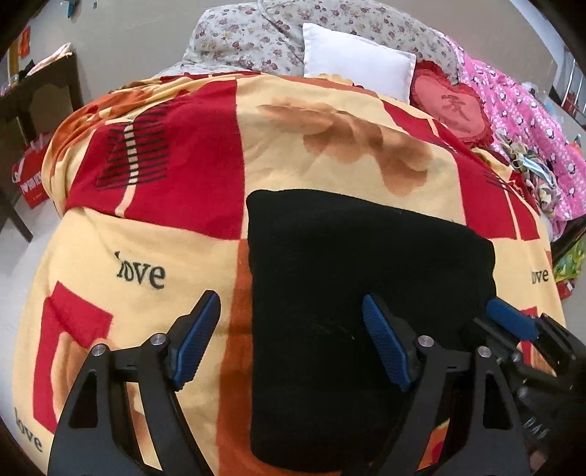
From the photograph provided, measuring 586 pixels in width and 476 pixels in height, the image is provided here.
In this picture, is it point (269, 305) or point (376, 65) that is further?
point (376, 65)

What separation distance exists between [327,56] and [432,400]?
759 millimetres

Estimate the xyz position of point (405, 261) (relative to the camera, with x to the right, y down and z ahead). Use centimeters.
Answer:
(6.8, 1.2, 12.0)

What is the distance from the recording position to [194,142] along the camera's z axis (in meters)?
0.196

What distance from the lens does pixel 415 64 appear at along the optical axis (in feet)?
1.766

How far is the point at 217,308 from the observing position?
0.112 metres

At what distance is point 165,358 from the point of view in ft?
0.213

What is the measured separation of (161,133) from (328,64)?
0.572 meters

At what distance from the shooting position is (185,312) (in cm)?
13.4

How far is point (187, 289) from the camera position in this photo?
0.142 m

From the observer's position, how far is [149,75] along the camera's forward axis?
78.3cm

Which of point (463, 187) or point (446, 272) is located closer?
point (446, 272)

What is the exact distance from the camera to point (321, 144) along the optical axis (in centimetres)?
19.8

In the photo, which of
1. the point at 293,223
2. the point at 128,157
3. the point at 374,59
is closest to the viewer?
the point at 293,223

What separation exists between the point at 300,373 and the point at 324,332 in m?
0.021

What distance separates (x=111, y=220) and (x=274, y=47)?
730 mm

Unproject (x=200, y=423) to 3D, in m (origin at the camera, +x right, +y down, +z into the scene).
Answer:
(-0.054, 0.111, 0.095)
